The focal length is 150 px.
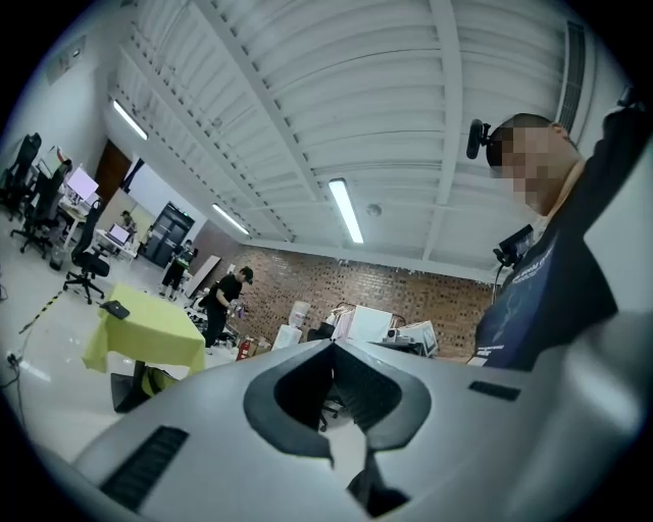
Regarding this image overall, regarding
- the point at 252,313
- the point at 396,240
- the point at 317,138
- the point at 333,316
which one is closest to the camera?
the point at 317,138

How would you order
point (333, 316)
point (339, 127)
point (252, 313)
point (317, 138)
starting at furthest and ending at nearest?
point (252, 313) > point (333, 316) > point (317, 138) > point (339, 127)

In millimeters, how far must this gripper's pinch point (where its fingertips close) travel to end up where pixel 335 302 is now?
2790

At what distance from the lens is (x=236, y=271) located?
4.307 m

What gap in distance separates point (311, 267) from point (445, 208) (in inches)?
105.32

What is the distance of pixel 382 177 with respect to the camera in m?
1.748

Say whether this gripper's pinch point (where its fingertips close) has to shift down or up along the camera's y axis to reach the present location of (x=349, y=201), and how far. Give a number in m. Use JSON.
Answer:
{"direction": "up", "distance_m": 0.773}

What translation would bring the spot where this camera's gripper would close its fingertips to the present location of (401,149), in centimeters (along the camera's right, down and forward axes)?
(75.7, -125.7, 122.3)

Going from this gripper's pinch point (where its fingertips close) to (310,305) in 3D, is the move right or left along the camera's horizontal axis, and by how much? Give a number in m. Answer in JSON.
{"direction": "left", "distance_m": 0.378}

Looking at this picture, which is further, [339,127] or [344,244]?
[344,244]

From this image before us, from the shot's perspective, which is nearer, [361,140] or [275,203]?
[361,140]

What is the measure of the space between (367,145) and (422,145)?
0.585m

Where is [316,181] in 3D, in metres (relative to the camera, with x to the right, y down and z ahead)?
(-0.189, -1.203, 2.144)

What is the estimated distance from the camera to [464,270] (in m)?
2.186

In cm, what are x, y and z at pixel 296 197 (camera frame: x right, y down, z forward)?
(-60.0, -118.2, 263.8)

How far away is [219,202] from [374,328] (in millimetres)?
4689

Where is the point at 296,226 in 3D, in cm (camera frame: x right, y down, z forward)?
(-79.9, -85.7, 361.8)

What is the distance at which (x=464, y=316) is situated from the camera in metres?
1.888

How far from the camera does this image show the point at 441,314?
2.057 metres

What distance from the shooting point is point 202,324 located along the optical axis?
2.439m

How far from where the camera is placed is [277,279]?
3564 millimetres

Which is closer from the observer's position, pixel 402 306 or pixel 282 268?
pixel 402 306

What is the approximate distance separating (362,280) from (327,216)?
1339 mm

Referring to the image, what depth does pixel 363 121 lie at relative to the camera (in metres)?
1.212

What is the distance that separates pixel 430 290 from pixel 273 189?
328.8 centimetres

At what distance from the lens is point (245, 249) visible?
15.372ft

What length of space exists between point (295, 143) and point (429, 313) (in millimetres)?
3095
